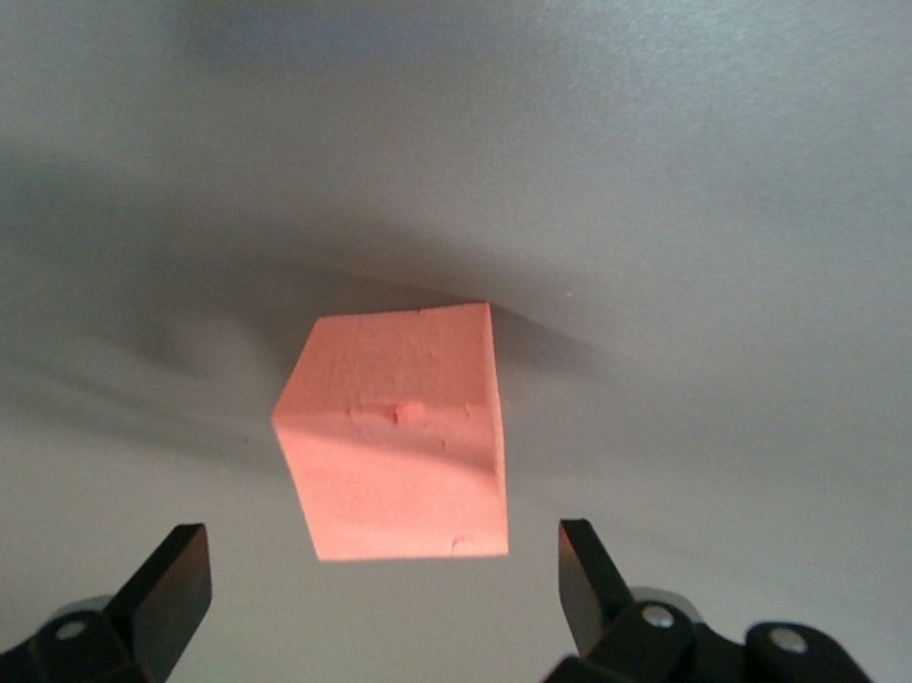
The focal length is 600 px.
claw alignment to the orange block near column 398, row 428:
4 mm to the right; 28 mm up
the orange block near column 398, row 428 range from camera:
165 mm
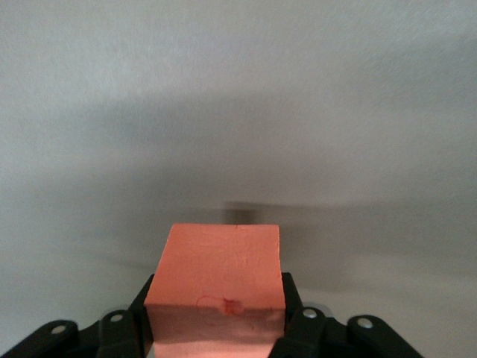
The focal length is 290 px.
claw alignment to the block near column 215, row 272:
1 mm to the left; 19 mm up
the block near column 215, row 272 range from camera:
136 mm
